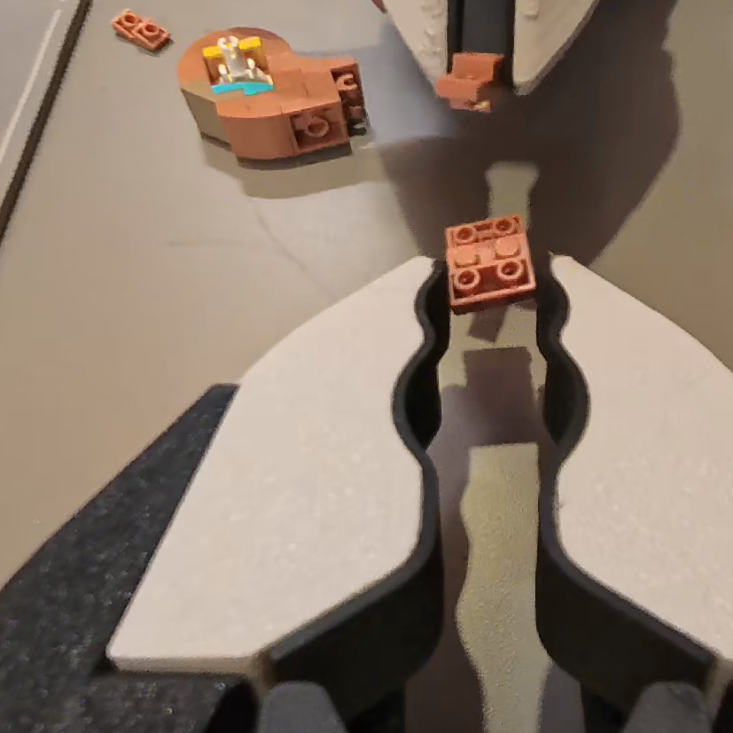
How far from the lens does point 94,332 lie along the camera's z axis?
0.193 m

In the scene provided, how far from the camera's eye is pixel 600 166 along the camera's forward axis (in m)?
0.198

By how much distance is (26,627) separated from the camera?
73 mm

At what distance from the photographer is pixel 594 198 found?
194mm

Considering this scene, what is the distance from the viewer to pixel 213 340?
0.188 meters
